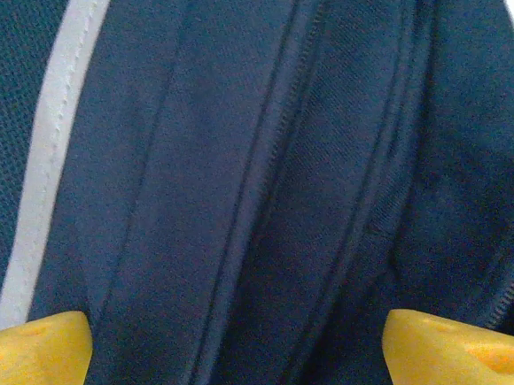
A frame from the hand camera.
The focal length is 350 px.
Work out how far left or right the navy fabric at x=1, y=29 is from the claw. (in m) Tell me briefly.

0.06 m to the left, more or less.

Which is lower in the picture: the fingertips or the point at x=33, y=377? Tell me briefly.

The point at x=33, y=377 is lower in the picture.

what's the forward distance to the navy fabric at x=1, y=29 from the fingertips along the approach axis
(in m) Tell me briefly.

0.03 m ahead.

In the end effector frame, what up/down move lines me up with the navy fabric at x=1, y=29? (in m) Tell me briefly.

Go 0.07 m up.

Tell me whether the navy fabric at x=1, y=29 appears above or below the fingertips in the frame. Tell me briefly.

In the frame, the navy fabric at x=1, y=29 is above the fingertips.

